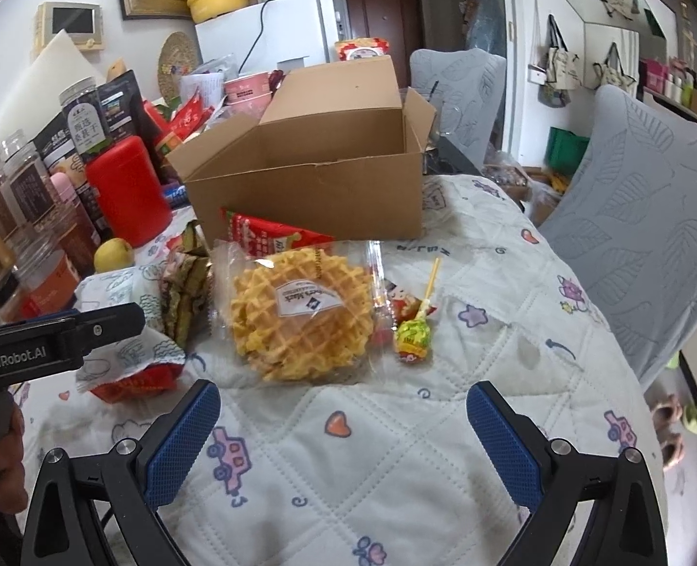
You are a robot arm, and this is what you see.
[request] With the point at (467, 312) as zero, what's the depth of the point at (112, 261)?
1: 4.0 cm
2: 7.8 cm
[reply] 2
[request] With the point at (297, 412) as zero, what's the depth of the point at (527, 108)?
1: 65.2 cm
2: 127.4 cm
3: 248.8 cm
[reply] 2
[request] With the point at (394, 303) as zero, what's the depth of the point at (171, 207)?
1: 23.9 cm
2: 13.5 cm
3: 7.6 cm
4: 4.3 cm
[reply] 1
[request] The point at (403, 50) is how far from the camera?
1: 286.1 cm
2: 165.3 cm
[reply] 1
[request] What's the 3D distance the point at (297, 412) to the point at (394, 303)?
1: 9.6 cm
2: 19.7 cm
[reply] 1
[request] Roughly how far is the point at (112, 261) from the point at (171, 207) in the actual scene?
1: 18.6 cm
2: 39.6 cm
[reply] 1
